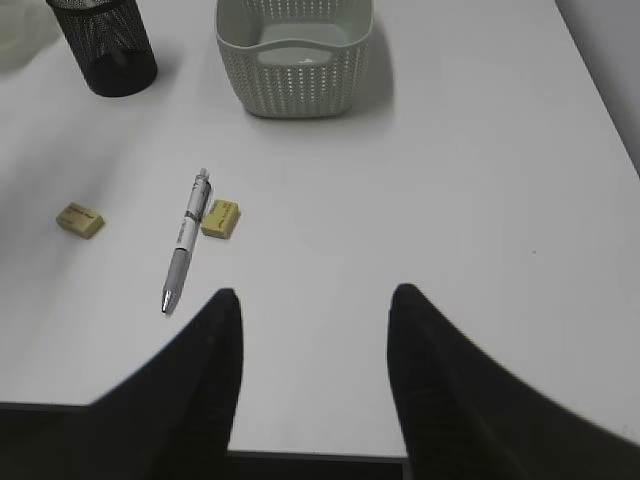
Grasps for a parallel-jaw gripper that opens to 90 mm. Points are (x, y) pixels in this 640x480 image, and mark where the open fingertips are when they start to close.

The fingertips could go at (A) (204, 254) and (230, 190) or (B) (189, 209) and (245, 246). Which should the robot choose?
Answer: A

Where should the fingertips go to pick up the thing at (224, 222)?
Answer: [[208, 243], [234, 200]]

